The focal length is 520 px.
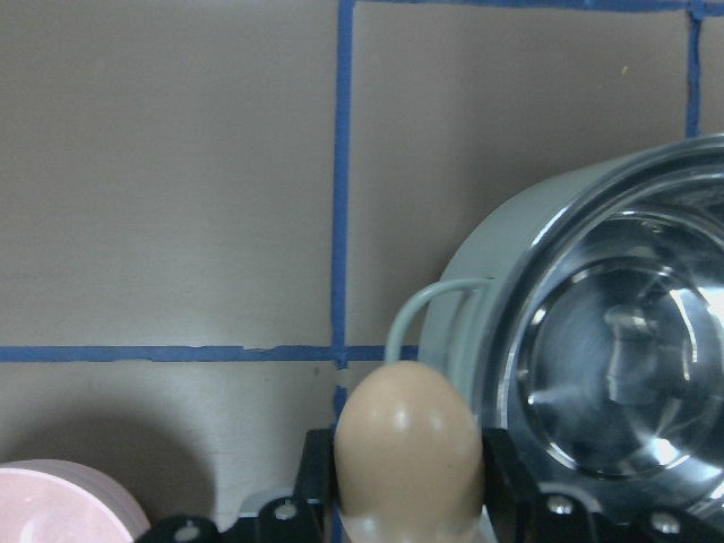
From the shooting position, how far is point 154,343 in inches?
13.37

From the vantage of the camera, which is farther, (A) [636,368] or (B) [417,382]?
(A) [636,368]

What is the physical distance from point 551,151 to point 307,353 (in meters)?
0.21

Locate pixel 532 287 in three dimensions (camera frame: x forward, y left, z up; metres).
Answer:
(0.223, -0.071, -0.006)

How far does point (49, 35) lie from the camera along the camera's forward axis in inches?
13.11

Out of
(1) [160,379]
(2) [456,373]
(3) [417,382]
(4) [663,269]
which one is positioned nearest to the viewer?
(3) [417,382]

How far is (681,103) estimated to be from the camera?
362 mm

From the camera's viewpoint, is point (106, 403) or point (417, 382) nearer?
point (417, 382)

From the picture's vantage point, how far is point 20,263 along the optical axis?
13.13 inches

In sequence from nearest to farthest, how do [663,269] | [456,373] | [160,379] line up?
[456,373] → [663,269] → [160,379]

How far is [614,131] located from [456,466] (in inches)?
12.00

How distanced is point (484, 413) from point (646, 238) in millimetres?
164

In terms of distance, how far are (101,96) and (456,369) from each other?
28.1 centimetres

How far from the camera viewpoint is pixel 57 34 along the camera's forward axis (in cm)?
33.3

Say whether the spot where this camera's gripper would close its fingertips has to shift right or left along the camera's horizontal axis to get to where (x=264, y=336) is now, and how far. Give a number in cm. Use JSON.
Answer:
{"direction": "left", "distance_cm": 7.9}

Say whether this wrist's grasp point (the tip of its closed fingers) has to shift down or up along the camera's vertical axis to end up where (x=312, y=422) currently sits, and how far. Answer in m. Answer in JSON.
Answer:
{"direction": "down", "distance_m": 0.041}

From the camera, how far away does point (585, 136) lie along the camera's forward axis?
1.174ft

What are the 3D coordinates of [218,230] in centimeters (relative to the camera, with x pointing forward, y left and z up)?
(34.2, 9.5, 2.8)

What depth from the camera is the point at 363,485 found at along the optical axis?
13.8 cm

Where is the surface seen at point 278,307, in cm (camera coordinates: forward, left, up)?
(34.5, 5.7, -2.2)

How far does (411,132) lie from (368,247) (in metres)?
0.08

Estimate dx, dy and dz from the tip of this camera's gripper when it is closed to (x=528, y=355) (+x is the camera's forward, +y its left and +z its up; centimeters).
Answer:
(15.7, -8.7, 0.8)

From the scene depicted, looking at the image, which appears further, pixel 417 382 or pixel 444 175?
pixel 444 175

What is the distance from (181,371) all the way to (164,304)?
4.5cm

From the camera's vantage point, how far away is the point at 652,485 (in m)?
0.32

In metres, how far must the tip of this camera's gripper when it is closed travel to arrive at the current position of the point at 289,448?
0.20

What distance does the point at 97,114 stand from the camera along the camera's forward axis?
336mm
